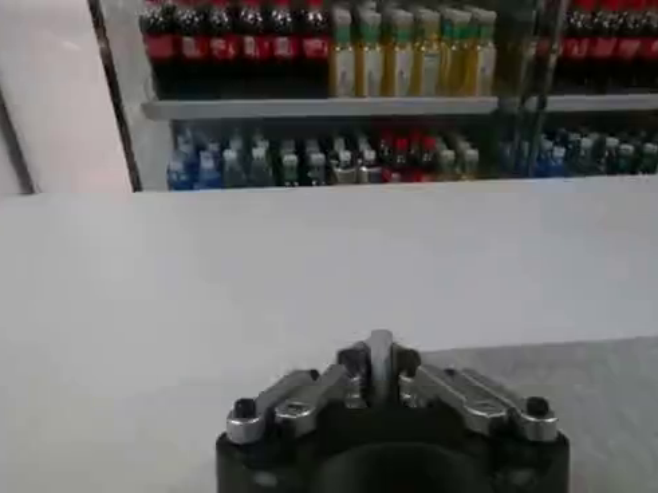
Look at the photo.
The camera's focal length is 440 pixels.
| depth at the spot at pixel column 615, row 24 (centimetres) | 111.3 |
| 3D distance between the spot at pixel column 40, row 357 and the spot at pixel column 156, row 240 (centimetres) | 12.6 |
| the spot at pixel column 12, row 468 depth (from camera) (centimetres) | 17.8 |
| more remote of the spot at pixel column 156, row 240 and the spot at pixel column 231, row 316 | spot at pixel column 156, row 240 |
